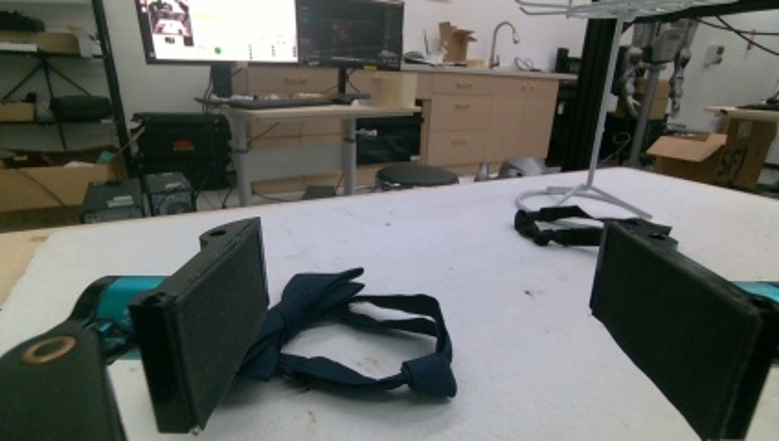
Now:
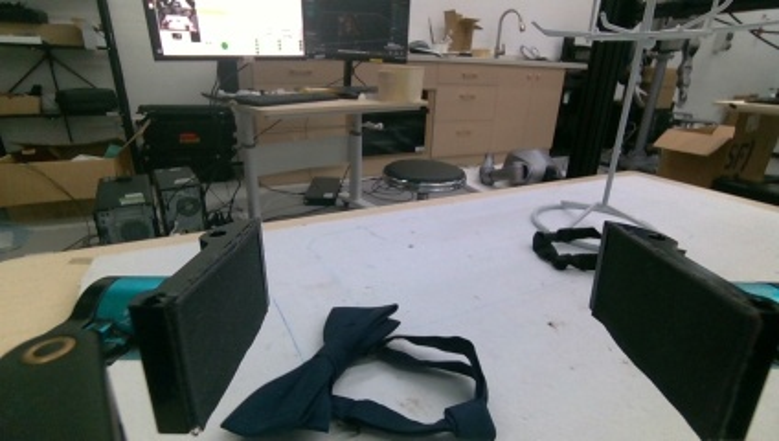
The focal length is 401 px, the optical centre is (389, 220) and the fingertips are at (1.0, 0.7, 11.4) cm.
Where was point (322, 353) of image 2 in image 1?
[274, 309]
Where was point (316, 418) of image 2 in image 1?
[258, 366]
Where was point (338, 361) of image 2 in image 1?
[292, 318]
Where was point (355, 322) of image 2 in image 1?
[316, 285]
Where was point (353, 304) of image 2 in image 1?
[318, 271]
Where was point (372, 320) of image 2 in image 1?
[332, 281]
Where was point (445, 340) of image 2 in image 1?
[409, 299]
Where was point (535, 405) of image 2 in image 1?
[504, 364]
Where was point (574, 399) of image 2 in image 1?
[546, 360]
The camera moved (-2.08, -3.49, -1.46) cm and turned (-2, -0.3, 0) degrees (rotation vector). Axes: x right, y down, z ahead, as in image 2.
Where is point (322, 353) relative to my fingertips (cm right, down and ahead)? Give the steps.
In image 1: (274, 309)
Lens distortion: small
Corrected for the turn = (274, 309) rotated by (2, 0.3, 0) degrees = (277, 294)
Shift in y = 294 - 353 = -59 px
Pixels from centre = 294 - 220 = 74 px
Depth = (focal length · move down - pixels from centre · move ahead) / shift = (401 · (-3.49) - 74 · (-1.46)) / (-59) = (-1399.49 - (-108.04)) / (-59) = -1291.45 / (-59) = 21.9 cm
Right of the camera = (x - centre x) · depth / focal length = (322 - 389) · 21.9 / 401 = -3.7 cm
Down from the camera = (y - centre y) · depth / focal length = (353 - 220) · 21.9 / 401 = 7.3 cm
Offset = (right, down, depth) - fingertips = (-3.7, 7.3, 21.9) - (1.0, 0.7, 11.4) = (-4.7, 6.6, 10.5) cm
If I closed now, would that point be between the fingertips? no
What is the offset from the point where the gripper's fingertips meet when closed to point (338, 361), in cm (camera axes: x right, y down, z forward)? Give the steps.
In image 1: (292, 318)
Lens distortion: small
Corrected for the turn = (292, 318) rotated by (2, 0.3, 0) degrees = (295, 303)
Shift in y = 303 - 361 = -58 px
Pixels from centre = 303 - 220 = 83 px
Depth = (focal length · move down - pixels from centre · move ahead) / shift = (401 · (-3.49) - 83 · (-1.46)) / (-58) = (-1399.49 - (-121.18)) / (-58) = -1278.31 / (-58) = 22.0 cm
Right of the camera = (x - centre x) · depth / focal length = (338 - 389) · 22.0 / 401 = -2.8 cm
Down from the camera = (y - centre y) · depth / focal length = (361 - 220) · 22.0 / 401 = 7.7 cm
Offset = (right, down, depth) - fingertips = (-2.8, 7.7, 22.0) - (1.0, 0.7, 11.4) = (-3.8, 7.0, 10.6) cm
If I closed now, would that point be between the fingertips? no
